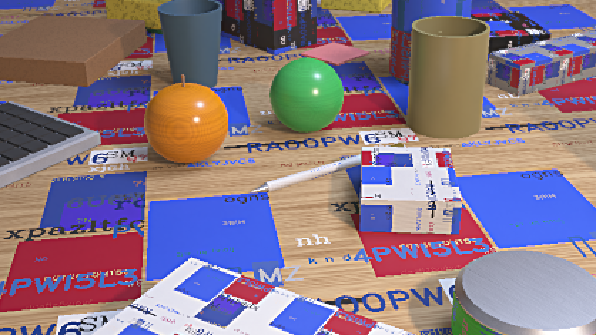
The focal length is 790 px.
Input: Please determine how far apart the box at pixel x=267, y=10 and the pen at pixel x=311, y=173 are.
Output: 33.1 cm
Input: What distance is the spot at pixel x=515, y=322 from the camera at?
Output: 41.5 cm
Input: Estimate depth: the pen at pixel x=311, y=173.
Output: 63.4 cm
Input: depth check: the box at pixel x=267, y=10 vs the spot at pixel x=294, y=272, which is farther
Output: The box at pixel x=267, y=10
